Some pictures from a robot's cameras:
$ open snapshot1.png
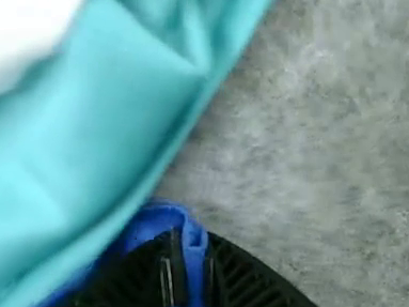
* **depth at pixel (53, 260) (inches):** 4.1
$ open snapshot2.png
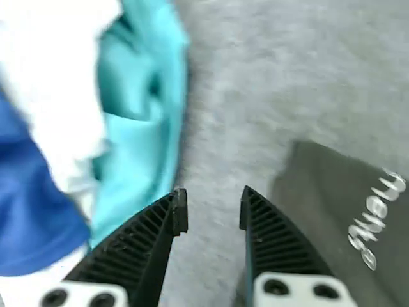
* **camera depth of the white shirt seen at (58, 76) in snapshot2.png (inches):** 7.2
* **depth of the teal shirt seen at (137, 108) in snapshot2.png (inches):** 7.2
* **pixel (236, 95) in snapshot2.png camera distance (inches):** 7.4
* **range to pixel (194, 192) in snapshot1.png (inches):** 5.0
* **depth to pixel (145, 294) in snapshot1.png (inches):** 4.0
